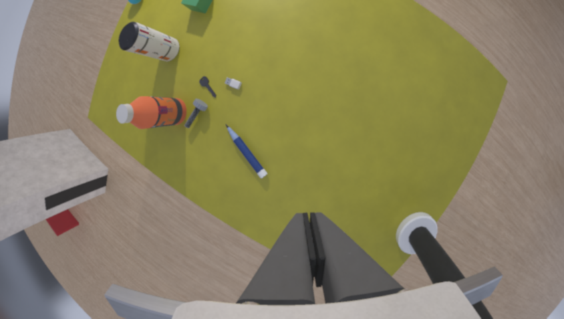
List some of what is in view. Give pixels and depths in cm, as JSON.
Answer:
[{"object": "USB stick", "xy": [233, 83], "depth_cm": 39.0}, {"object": "key", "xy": [207, 85], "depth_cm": 40.6}, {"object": "can", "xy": [147, 42], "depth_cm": 30.8}, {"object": "bottle", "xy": [152, 112], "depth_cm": 32.4}, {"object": "bolt", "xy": [199, 106], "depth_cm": 39.2}, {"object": "marker", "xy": [247, 153], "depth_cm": 40.6}]

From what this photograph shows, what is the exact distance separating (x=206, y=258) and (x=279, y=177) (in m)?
1.17

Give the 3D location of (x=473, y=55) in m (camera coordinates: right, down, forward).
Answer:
(0.384, -0.209, 0.303)

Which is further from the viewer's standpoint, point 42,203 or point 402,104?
point 42,203

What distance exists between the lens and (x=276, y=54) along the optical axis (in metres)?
0.38

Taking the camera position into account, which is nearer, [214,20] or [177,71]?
[214,20]

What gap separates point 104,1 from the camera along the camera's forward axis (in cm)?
107.5

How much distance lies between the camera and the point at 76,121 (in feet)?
4.33

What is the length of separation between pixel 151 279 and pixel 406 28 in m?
2.14

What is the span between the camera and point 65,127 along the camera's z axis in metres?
1.37

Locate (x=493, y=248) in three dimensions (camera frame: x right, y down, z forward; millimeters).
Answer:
(1429, 604, 955)

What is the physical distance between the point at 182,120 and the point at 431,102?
486mm

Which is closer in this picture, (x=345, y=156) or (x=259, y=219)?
(x=345, y=156)

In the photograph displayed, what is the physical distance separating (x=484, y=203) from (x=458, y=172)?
1.04m

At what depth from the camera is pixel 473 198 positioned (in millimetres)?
937

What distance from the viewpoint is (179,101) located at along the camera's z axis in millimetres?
411

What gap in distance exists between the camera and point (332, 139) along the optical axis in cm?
39.0

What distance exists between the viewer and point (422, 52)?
1.074 feet
